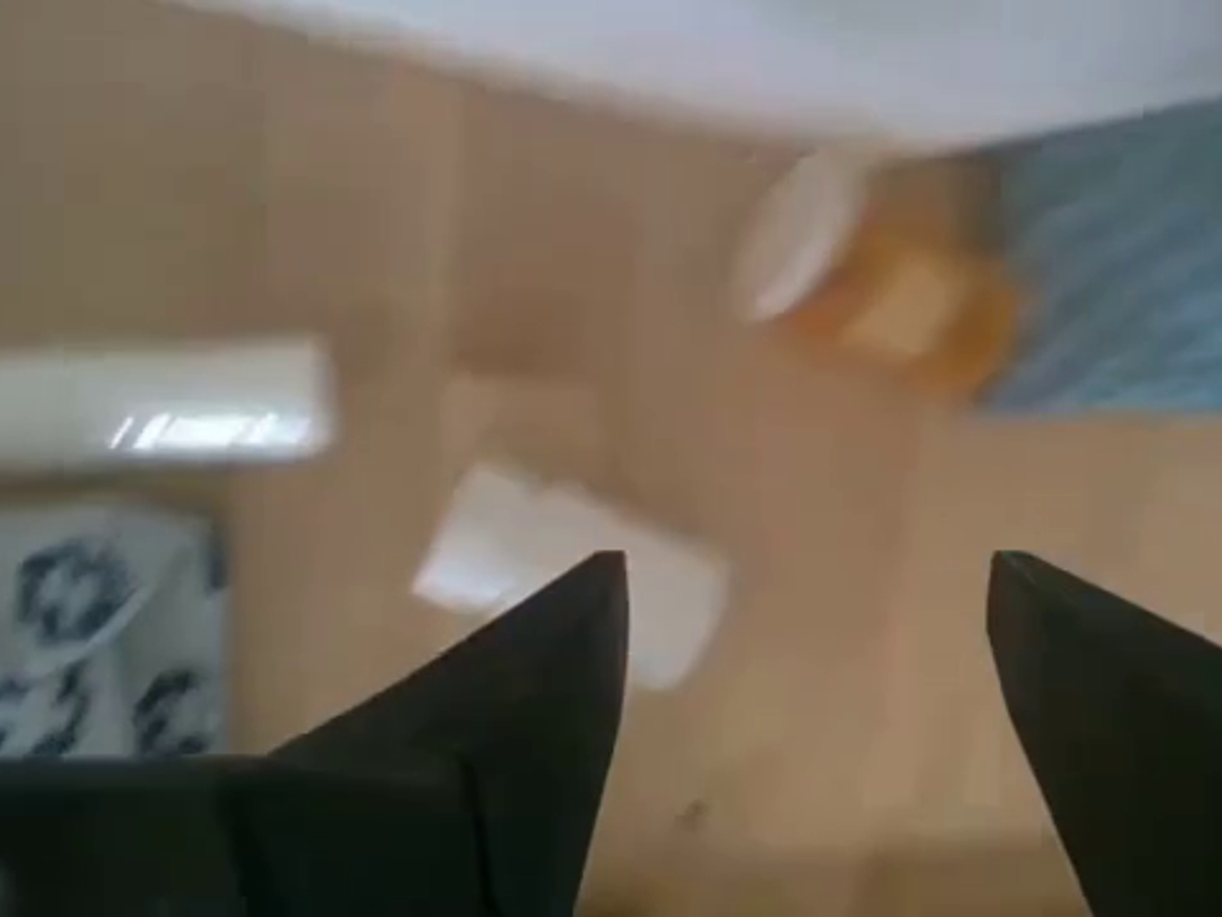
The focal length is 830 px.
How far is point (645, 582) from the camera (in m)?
0.239
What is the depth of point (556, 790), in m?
0.087
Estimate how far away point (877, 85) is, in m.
0.219
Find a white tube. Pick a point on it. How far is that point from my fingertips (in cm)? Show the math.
Where the fingertips would meet: pixel (793, 599), depth ≈ 10.9 cm
White tube: pixel (133, 403), depth ≈ 18.5 cm
Ahead = object depth - fingertip depth = 18.5 - 10.9 = 7.6 cm
Right of the fingertips ≈ -14.1 cm
Down from the fingertips ≈ -3.1 cm
Total distance = √(ahead² + right² + down²) = √(7.6² + (-14.1)² + (-3.1)²) = 16.3 cm
